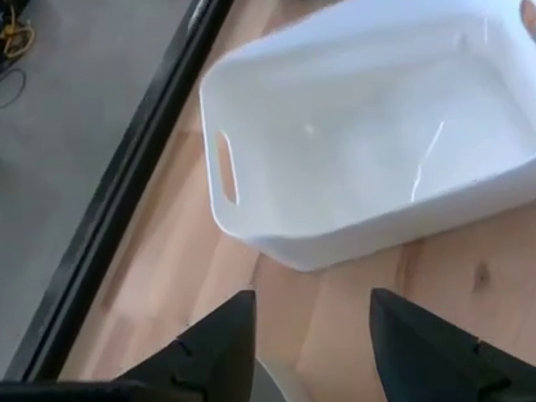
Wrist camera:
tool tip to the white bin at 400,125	0.221m
